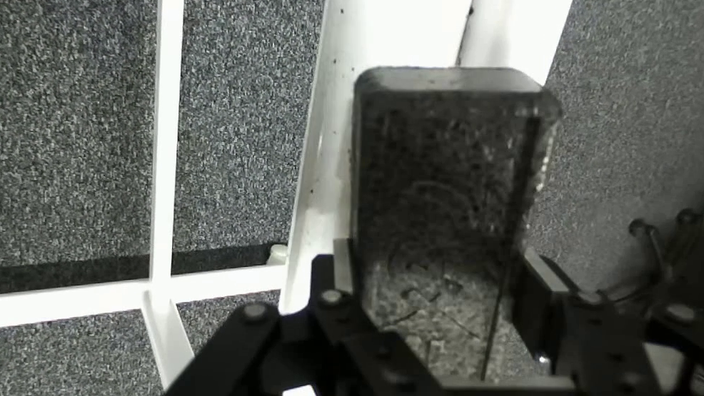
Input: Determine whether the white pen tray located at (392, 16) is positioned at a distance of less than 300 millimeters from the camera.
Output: yes
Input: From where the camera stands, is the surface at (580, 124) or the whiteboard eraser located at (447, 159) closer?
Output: the whiteboard eraser located at (447, 159)
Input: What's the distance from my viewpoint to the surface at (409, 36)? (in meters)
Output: roughly 0.179 meters
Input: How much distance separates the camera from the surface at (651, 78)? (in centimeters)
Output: roughly 165.9 centimeters
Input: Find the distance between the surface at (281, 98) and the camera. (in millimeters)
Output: roughly 1013 millimeters
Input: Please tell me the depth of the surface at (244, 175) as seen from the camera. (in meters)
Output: roughly 1.037 meters
